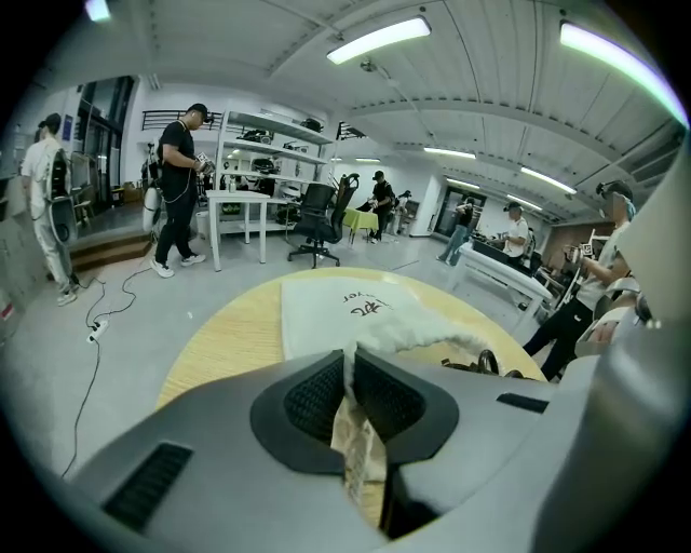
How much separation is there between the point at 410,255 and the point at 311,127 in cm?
321.4

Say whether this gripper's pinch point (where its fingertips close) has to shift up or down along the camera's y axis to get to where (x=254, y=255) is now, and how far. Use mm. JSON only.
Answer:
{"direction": "up", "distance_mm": 272}

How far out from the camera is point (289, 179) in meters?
2.39

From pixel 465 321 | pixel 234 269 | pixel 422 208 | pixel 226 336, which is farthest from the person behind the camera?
pixel 422 208

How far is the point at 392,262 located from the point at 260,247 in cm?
215.4

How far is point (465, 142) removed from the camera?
2698mm

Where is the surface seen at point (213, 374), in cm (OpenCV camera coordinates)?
(-13.9, 10.6, 12.5)

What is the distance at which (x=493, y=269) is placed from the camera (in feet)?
2.36

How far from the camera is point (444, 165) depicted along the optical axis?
15.456 feet

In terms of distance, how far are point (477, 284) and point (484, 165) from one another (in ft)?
16.63

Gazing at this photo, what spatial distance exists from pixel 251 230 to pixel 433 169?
18.921 ft

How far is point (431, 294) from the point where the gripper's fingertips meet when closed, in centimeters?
35.1

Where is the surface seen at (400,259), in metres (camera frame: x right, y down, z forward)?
(1.049, -0.250, 3.103)

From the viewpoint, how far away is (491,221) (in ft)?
15.85

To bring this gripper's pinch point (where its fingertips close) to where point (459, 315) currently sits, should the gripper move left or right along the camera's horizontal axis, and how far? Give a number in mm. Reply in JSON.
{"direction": "right", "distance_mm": 253}

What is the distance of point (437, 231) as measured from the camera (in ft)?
19.59

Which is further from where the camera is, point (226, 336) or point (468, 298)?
point (468, 298)

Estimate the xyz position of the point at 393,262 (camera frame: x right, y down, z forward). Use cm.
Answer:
(85.6, -17.3, 289.9)

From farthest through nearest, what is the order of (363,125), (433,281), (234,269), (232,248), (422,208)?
(422,208) > (363,125) > (433,281) > (232,248) > (234,269)

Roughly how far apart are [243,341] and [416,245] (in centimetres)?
485.6

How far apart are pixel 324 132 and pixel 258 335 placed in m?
4.12

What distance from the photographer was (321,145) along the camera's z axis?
112.56 inches

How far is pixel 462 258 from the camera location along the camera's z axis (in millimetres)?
861

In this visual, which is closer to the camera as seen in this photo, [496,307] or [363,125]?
[496,307]

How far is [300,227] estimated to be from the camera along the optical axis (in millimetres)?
1802

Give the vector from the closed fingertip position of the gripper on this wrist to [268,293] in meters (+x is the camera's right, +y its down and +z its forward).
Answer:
(-0.143, -0.017, 0.155)

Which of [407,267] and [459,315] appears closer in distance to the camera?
[459,315]
